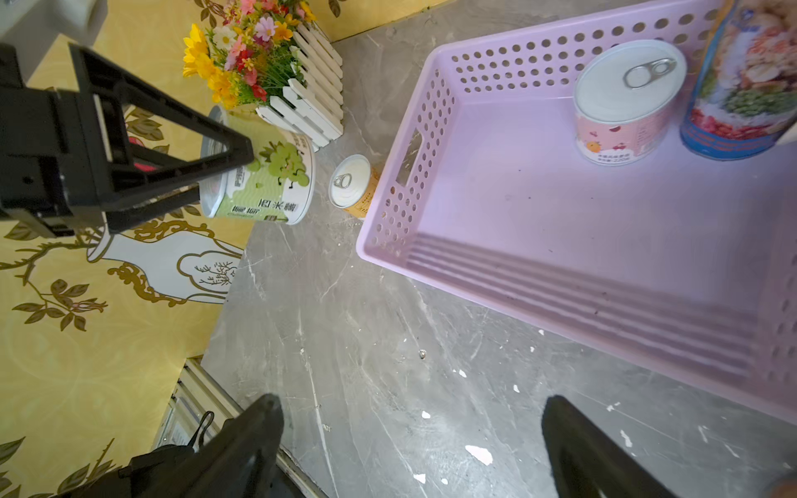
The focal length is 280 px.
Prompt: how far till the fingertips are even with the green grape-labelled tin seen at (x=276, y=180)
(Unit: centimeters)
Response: Approx. 14.7 cm.

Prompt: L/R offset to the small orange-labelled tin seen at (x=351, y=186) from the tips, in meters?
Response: 0.077 m to the left.

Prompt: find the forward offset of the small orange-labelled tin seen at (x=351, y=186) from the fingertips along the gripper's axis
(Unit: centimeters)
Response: Approx. 31.4 cm.

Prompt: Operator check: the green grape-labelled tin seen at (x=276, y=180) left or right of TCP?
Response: Left.

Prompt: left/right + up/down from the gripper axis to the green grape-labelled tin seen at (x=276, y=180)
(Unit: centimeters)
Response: 9.9 cm to the left; 3.7 cm up.

